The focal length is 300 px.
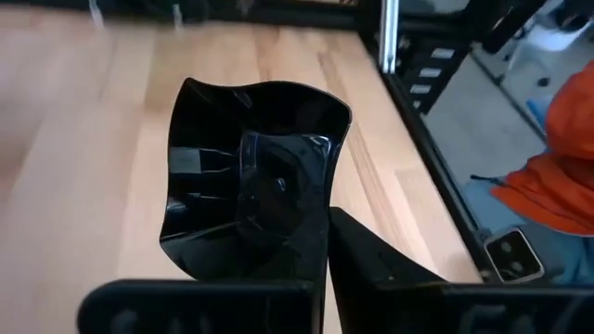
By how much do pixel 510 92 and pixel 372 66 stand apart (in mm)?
2101

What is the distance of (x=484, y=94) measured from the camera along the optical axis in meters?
1.99

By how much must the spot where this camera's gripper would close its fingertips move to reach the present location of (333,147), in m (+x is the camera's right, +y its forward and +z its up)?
(0.004, 0.016, 0.029)

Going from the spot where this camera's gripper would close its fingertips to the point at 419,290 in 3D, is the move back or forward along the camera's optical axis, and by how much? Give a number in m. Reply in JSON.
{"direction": "back", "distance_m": 0.070}

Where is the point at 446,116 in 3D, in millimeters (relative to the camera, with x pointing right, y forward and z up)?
(873, 1774, 317)

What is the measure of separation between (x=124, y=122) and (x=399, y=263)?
33.9 centimetres

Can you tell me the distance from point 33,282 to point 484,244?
39.2cm

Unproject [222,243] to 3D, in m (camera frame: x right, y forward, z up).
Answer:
(-0.035, 0.136, -0.033)

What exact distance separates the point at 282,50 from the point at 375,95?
154 millimetres

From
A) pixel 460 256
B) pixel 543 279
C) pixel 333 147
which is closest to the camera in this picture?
pixel 333 147

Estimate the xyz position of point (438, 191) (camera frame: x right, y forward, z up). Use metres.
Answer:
(0.159, 0.342, -0.025)

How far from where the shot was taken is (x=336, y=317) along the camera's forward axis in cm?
24.0

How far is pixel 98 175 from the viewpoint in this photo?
0.920ft

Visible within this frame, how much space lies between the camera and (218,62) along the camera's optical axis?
0.41 metres

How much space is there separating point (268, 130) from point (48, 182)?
254 millimetres

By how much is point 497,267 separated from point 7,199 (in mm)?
443

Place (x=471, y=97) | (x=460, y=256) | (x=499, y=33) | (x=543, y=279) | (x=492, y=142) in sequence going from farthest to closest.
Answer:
1. (x=471, y=97)
2. (x=492, y=142)
3. (x=499, y=33)
4. (x=460, y=256)
5. (x=543, y=279)

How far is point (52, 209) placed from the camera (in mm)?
255

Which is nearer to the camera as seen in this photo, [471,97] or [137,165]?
[137,165]

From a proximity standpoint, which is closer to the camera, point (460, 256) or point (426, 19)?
point (460, 256)

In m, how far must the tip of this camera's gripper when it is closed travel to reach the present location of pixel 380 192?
0.23

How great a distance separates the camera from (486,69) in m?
2.20

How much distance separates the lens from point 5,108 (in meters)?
0.30

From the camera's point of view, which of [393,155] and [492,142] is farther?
[492,142]

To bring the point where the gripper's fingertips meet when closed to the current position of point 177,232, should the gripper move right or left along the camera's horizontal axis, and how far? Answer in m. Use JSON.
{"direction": "left", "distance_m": 0.067}

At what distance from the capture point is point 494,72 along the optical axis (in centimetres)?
217.8

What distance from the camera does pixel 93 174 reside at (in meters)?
0.28
